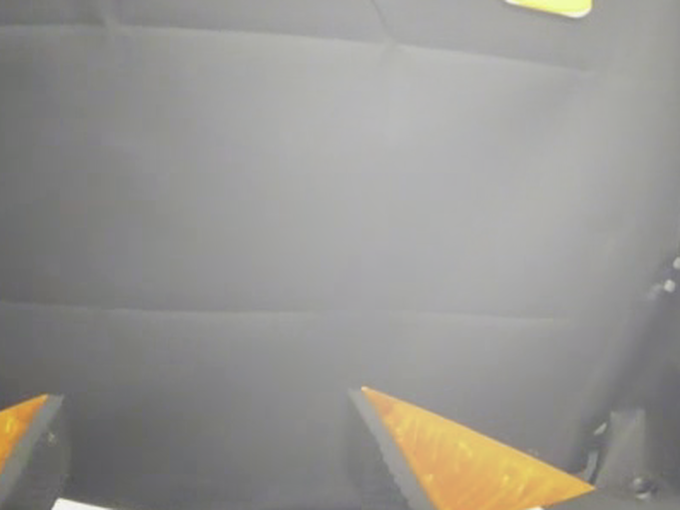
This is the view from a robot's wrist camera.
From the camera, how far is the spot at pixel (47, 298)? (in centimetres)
Roughly 65.1 cm
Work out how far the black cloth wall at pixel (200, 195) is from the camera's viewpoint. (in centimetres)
Roughly 64.7 cm
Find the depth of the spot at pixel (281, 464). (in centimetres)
Roughly 83.3 cm
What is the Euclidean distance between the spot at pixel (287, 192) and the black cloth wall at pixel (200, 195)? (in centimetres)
Roughly 10.5 cm
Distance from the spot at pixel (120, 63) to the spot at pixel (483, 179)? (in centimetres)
Roughly 48.1 cm
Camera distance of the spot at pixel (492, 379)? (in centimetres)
Roughly 84.9 cm
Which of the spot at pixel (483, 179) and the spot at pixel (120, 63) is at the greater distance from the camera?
The spot at pixel (483, 179)
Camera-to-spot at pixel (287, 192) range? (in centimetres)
Roughly 66.8 cm
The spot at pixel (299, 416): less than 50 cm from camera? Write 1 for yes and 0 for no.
0
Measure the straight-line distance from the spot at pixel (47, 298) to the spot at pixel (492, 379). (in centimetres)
Roughly 66.4 cm
